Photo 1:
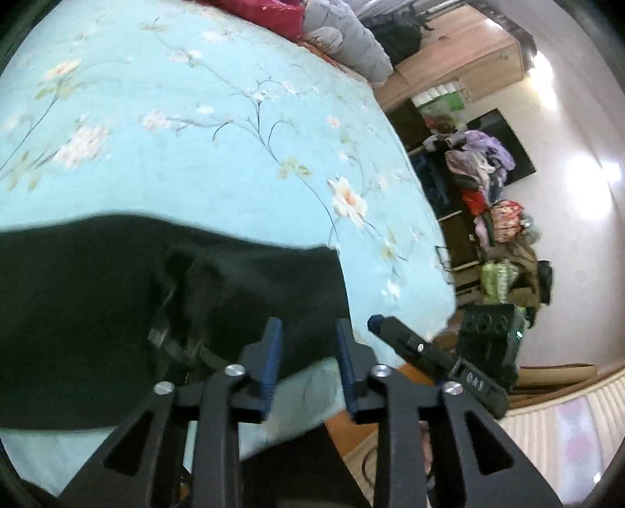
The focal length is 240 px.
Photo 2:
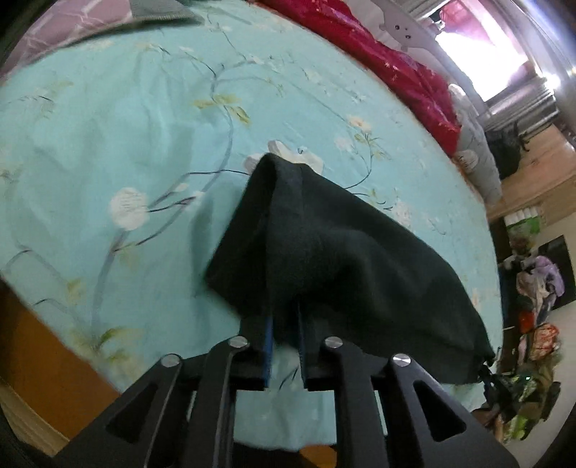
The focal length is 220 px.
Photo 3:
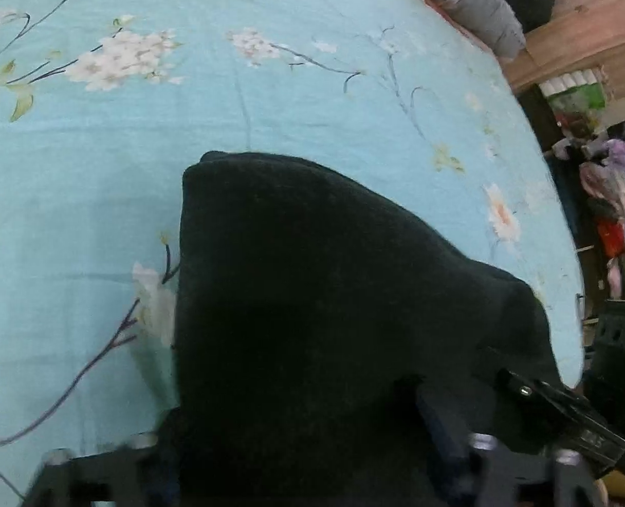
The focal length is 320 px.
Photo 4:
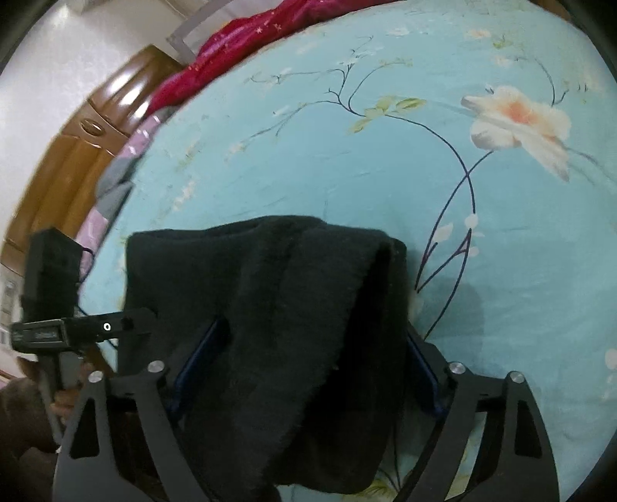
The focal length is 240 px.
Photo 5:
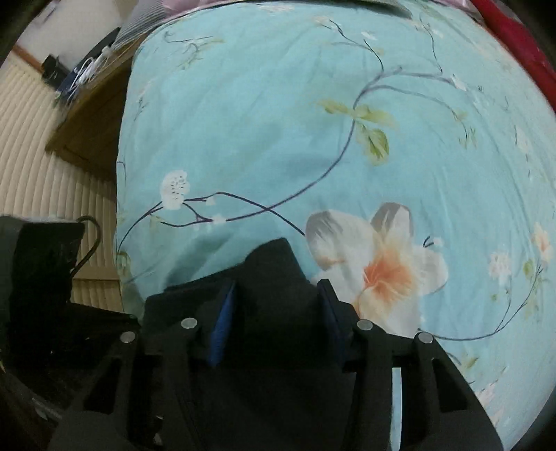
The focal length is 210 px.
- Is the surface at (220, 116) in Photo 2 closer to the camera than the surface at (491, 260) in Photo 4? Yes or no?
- No.
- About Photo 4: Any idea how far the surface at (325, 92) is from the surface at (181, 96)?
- 107.8 centimeters.
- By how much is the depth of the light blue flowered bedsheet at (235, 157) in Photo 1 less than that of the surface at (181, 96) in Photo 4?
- 59.8 centimeters.
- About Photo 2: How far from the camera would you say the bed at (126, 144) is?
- 14.1 centimeters.
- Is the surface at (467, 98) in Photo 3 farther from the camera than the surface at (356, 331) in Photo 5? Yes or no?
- Yes.
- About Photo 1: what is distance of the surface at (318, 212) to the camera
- 34.2 centimeters.
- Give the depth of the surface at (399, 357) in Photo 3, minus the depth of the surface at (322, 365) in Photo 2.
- 4.3 centimeters.
